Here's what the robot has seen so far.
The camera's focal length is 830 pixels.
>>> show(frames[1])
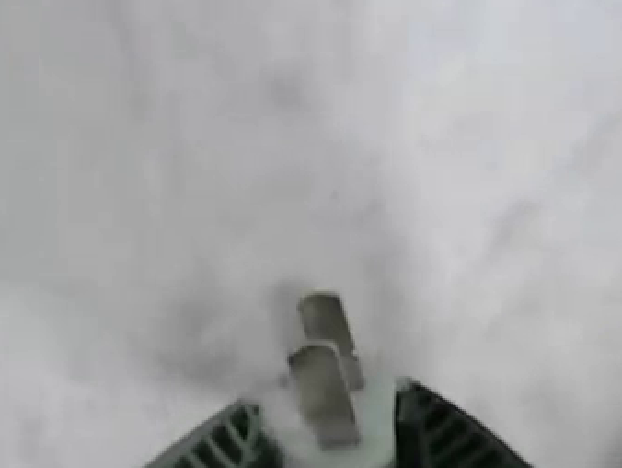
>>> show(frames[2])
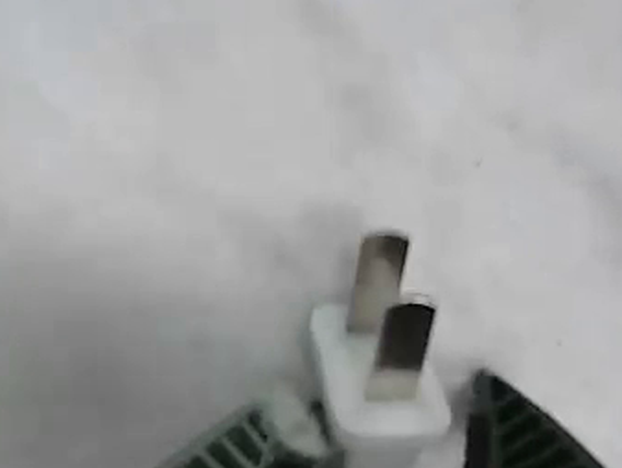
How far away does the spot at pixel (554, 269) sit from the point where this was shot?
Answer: 11.7 centimetres, roughly.
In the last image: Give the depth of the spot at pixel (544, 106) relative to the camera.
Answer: Approximately 10.7 centimetres.
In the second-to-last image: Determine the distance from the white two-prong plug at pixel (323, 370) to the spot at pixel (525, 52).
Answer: Looks like 5.1 centimetres.
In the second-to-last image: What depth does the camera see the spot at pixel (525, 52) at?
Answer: 11.3 centimetres or so.
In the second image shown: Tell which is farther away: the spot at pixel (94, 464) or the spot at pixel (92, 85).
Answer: The spot at pixel (94, 464) is more distant.
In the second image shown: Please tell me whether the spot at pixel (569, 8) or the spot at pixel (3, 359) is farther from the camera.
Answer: the spot at pixel (3, 359)
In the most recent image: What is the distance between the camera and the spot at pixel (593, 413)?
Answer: Looks like 12.8 centimetres.
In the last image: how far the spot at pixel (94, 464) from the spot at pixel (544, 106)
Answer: About 9.1 centimetres, straight-line.
